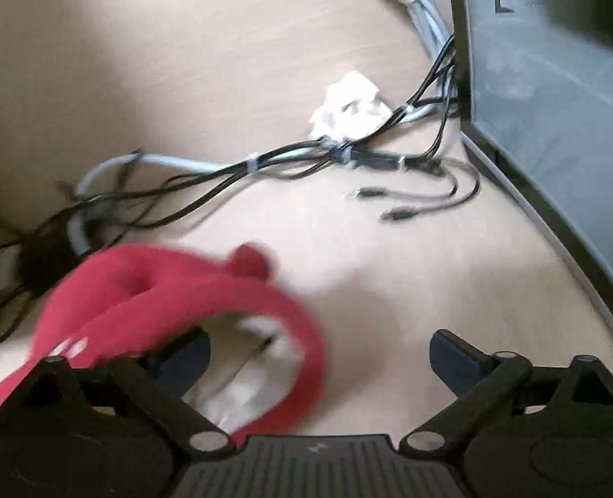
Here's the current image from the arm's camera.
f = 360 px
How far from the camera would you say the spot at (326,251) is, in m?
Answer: Depth: 0.254 m.
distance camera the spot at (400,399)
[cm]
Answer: It's about 17.1 cm away.
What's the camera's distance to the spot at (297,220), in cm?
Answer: The spot at (297,220) sits about 28.2 cm away.
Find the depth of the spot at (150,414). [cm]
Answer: Approximately 6.7 cm.
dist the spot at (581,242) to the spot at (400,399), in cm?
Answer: Close to 14.0 cm.
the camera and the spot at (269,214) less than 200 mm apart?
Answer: no
